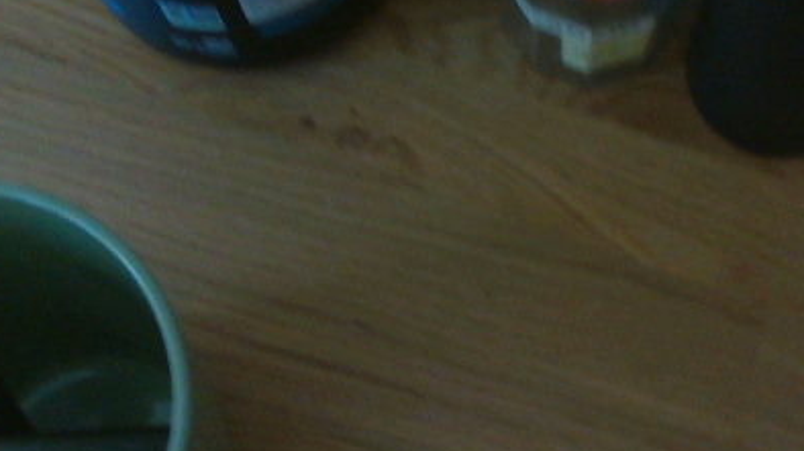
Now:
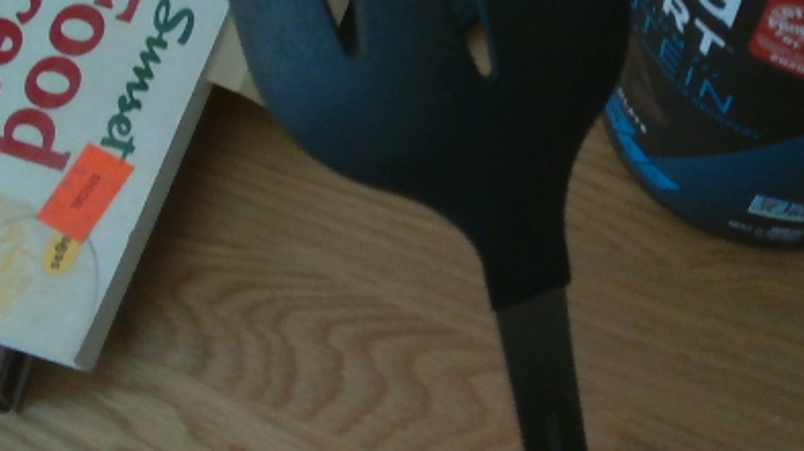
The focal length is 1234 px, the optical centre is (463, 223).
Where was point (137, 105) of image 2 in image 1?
out of view
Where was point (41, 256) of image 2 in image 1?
out of view
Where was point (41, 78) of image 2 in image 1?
out of view
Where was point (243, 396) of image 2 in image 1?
out of view
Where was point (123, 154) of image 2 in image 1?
out of view
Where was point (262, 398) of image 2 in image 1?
out of view
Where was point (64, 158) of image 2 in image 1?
out of view
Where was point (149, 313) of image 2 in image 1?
out of view
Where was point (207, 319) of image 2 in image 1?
out of view
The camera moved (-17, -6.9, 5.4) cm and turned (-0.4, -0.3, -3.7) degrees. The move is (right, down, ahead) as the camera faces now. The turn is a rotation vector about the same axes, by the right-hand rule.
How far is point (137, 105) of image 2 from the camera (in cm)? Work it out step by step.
Match in image 1: out of view, so can't triangulate
Estimated depth ≈ 37.4 cm
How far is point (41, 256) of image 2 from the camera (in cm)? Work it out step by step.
Match in image 1: out of view, so can't triangulate
Estimated depth ≈ 36.0 cm
